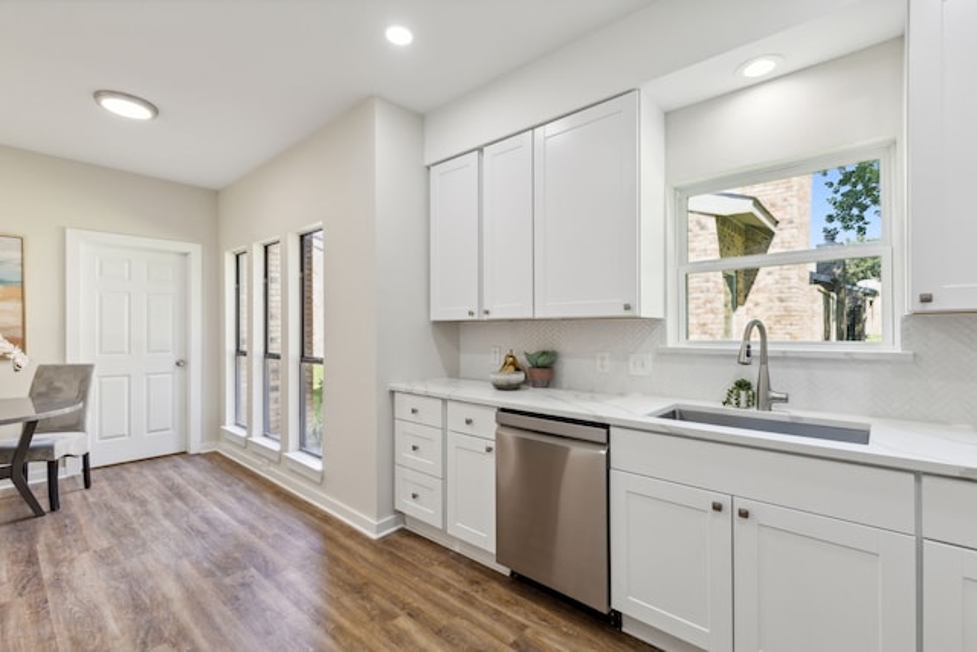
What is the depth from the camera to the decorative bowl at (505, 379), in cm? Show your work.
Edges: (490, 380), (525, 380)
Real span across the view ~ 20.1 cm
Apparent span = 525 - 490 = 35 px
Focal length ~ 460 px
Depth = focal length * real span / apparent span = 460 * 20.1 / 35 = 264.2 cm
